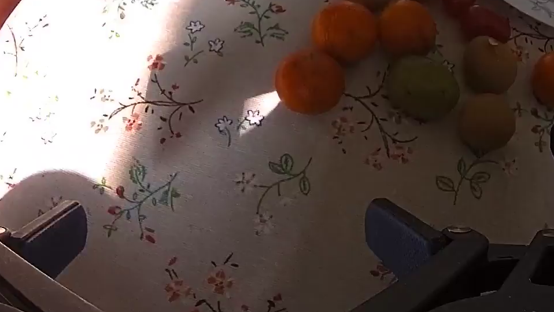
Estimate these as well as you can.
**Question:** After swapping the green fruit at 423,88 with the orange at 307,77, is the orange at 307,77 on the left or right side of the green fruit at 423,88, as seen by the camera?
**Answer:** right

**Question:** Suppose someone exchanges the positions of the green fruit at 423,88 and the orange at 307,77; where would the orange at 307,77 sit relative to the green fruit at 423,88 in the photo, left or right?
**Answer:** right

